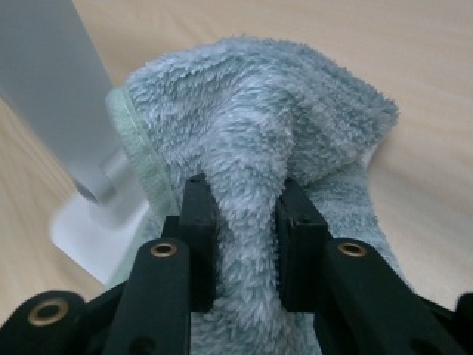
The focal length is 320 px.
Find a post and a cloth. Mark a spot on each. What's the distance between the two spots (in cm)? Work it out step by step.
Post: at (30, 73), depth ~ 10.5 cm
Cloth: at (266, 111), depth ~ 8.9 cm
Gap in the image plane ~ 7.6 cm
Depth gap = 10.5 - 8.9 = 1.6 cm
Straight-line distance = sqrt(gap in the image plane**2 + depth gap**2) = sqrt(7.6**2 + 1.6**2) = 7.8 cm
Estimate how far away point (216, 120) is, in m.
0.094
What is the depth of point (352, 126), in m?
0.109
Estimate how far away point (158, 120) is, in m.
0.095
